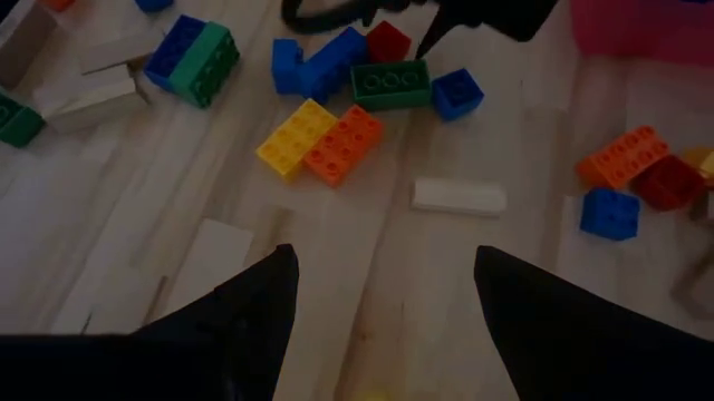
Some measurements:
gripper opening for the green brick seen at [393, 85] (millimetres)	37
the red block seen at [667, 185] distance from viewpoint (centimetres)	28.3
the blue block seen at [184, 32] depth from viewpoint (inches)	12.0
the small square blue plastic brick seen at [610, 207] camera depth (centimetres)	27.5
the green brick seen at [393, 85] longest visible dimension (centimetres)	6.3
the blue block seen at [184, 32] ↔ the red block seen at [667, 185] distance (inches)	16.3
